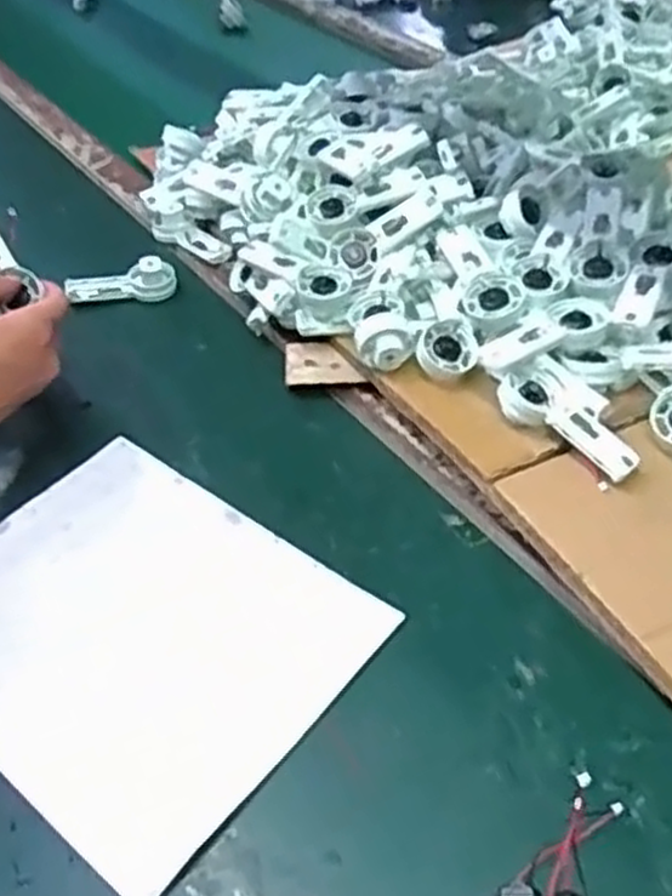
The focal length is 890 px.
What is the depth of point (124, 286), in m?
0.736
